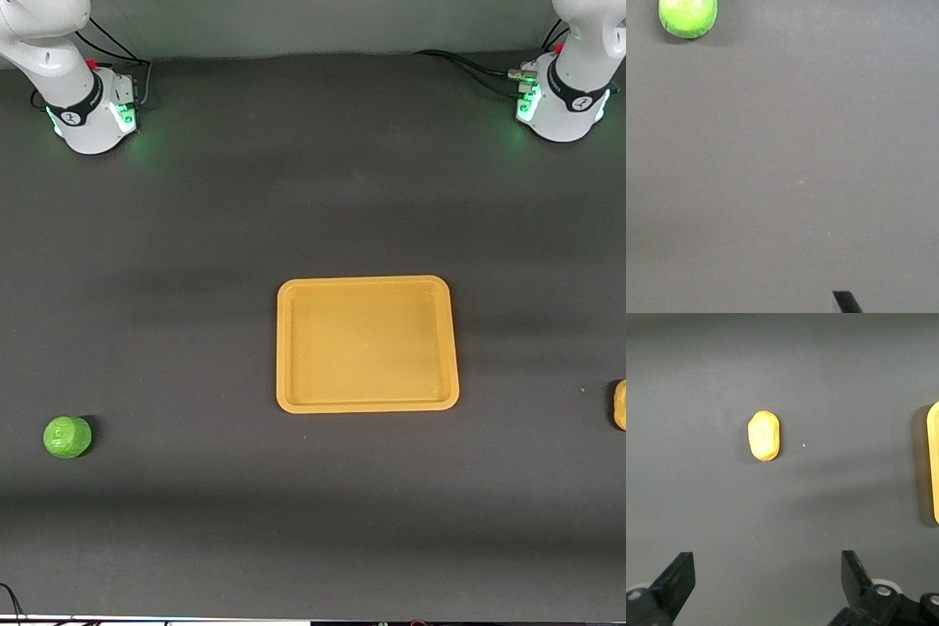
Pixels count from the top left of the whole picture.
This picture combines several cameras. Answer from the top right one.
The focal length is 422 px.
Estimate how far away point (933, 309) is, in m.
0.629
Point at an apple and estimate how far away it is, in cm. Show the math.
Position in the image: (688, 3)
Edges: (658, 4), (718, 4)
Size in the image = 718 - 658 = 60 px
Actual size ≈ 6.8 cm
Depth = focal length × actual size / size in the image = 422 × 6.8 / 60 = 47.8 cm
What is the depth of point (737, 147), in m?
0.564
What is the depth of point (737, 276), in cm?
60.5
